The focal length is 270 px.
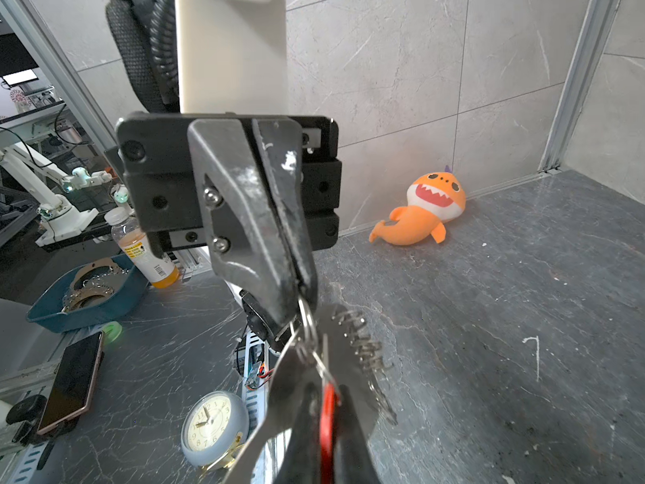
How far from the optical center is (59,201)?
98.6 cm

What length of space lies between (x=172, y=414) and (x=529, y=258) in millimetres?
684

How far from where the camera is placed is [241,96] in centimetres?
13.1

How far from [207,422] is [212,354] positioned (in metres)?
0.147

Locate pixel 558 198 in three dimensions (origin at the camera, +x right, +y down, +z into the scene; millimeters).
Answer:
(541, -94, 608)

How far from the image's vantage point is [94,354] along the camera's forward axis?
53.8cm

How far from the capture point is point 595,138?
62.8cm

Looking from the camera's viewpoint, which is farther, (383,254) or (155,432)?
(383,254)

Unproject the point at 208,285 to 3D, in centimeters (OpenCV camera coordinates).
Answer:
(-27.2, 9.7, 65.5)

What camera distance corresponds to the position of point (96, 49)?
0.476 metres

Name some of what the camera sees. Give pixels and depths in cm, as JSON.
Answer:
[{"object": "red key", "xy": [327, 410], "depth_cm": 7.8}]

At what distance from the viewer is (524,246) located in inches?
20.95

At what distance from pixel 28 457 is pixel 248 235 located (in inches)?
25.93

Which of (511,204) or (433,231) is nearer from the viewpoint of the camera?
(433,231)

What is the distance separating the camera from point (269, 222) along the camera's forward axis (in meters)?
0.083

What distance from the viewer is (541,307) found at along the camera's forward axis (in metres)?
0.437

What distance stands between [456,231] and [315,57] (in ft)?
1.490

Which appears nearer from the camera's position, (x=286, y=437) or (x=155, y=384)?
(x=286, y=437)
